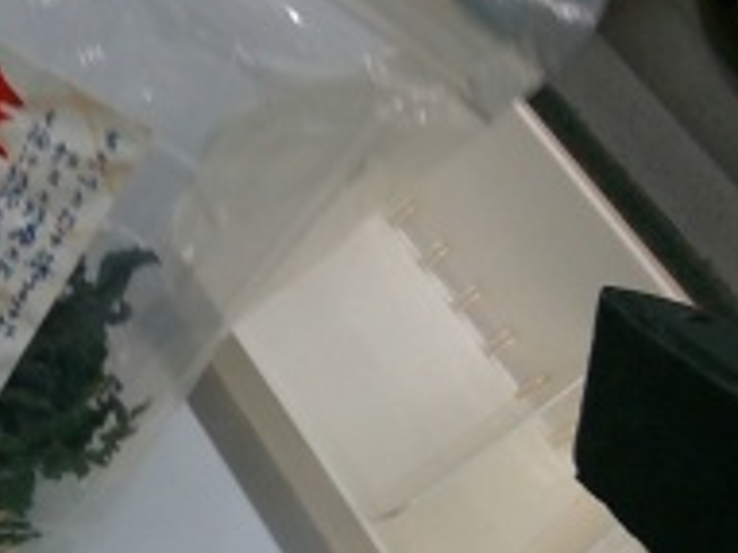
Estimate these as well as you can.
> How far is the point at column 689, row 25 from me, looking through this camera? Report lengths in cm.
approx. 183.9cm
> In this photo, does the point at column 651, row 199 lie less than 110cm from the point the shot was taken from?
no
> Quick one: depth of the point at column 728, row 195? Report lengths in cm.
approx. 162.2cm
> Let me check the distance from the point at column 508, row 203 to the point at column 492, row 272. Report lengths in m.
approx. 0.036m
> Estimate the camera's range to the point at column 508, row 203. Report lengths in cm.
approx. 37.1cm
